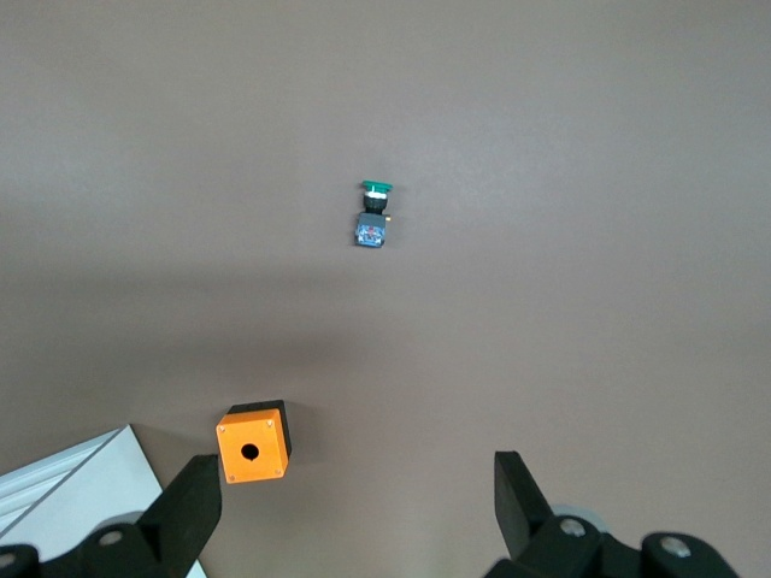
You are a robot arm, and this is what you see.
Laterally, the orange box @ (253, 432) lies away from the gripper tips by 150 mm left.
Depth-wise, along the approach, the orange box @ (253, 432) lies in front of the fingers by 389 mm.
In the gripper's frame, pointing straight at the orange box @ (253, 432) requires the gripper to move down.
